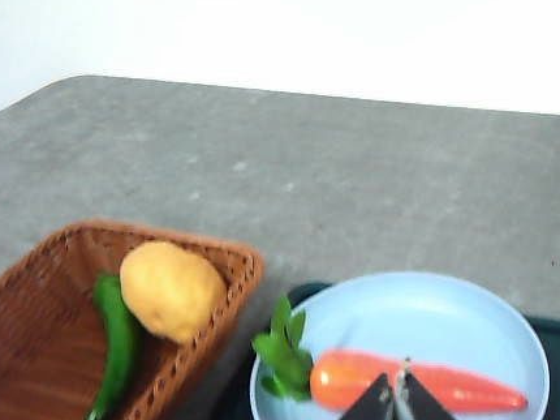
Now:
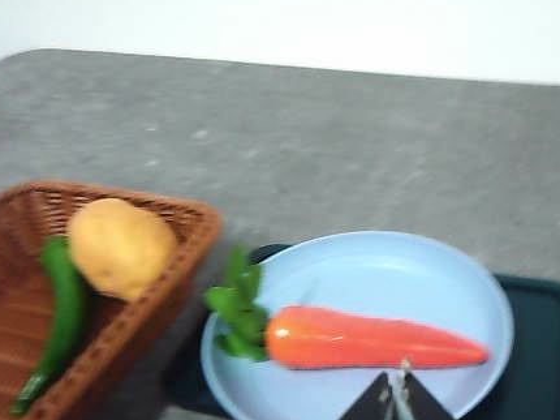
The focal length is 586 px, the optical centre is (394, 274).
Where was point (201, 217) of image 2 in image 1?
[245, 260]
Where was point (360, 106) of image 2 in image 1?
[394, 138]
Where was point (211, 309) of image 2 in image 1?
[257, 352]
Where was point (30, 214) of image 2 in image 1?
[83, 253]
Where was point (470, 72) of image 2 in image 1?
[503, 104]
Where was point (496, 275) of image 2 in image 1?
[531, 318]
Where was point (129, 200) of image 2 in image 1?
[177, 242]
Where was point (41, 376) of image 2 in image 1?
[97, 416]
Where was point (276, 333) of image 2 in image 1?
[320, 376]
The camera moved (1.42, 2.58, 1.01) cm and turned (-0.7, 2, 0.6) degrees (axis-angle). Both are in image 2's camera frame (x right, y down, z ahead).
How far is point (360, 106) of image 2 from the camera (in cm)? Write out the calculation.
Same point in image 1: (394, 138)
Lens distortion: small
Corrected for the turn = (394, 138) rotated by (0.7, -2, -0.6) degrees = (372, 130)
Shift in y = 130 − 106 = 24 px
Pixels from centre = 130 − 274 = -144 px
Depth = (focal length × move down − pixels from centre × move ahead) / shift = (586 × 2.58 − (-144) × 1.01) / 24 = (1511.88 − (-145.44)) / 24 = 1657.32 / 24 = 69.1 cm
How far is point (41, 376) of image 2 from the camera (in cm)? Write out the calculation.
Same point in image 1: (97, 416)
Lens distortion: small
Corrected for the turn = (97, 416) rotated by (0.7, -2, -0.6) degrees = (73, 414)
Shift in y = 414 − 376 = 38 px
Pixels from centre = 414 − 274 = 140 px
Depth = (focal length × move down − pixels from centre × move ahead) / shift = (586 × 2.58 − 140 × 1.01) / 38 = (1511.88 − 141.4) / 38 = 1370.48 / 38 = 36.1 cm
